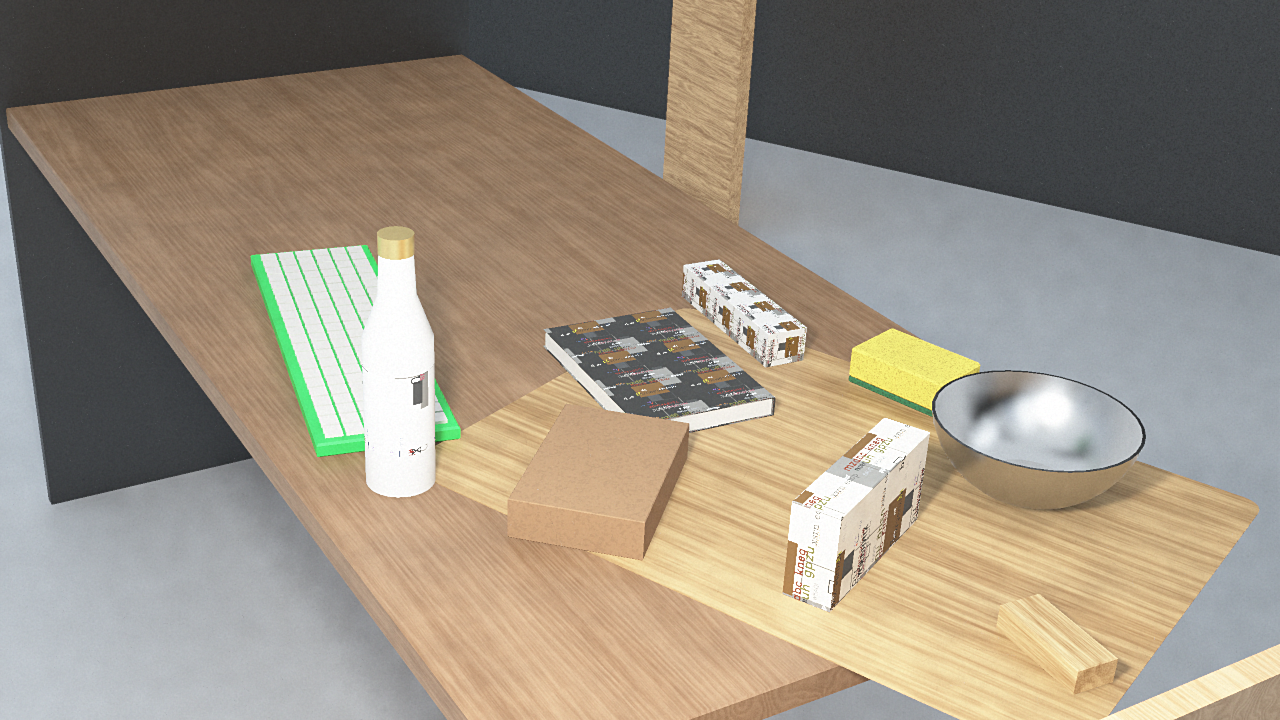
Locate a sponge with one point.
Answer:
(906, 368)

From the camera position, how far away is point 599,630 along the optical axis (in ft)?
4.062

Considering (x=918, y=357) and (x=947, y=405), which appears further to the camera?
(x=918, y=357)

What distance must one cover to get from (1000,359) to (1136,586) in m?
1.840

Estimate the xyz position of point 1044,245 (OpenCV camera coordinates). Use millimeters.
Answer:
(909, -257, 3660)

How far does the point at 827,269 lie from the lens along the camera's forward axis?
3480 millimetres

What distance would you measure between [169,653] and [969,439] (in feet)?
4.012

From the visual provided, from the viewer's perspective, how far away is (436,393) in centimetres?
153.1

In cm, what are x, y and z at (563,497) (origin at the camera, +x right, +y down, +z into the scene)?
(-6.3, 11.3, 133.3)

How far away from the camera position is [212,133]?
2.185 metres

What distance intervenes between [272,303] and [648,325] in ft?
1.282

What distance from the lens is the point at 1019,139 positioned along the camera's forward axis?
12.679 ft

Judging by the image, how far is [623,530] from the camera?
131.4cm

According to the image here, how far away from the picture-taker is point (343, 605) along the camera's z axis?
2.322m

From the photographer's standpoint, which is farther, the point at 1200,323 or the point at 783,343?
the point at 1200,323

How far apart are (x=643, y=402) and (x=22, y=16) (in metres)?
1.186

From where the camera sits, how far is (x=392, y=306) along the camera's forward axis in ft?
4.344

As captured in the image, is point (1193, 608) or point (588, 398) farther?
point (1193, 608)
